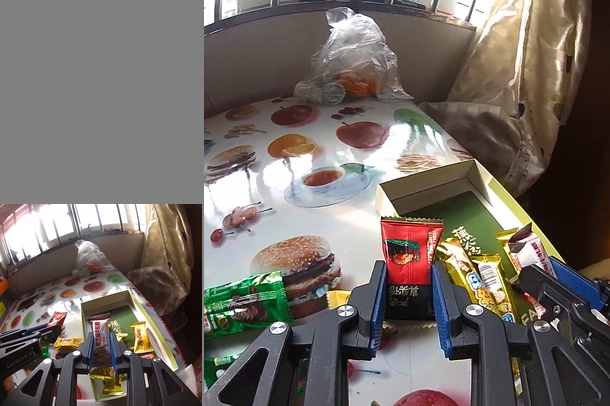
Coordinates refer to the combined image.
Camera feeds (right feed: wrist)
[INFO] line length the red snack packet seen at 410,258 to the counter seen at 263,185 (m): 0.228
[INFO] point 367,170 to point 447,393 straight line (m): 0.272
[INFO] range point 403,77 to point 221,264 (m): 0.614
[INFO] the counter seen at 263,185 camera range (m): 0.242
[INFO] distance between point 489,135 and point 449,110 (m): 0.134
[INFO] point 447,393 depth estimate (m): 0.138
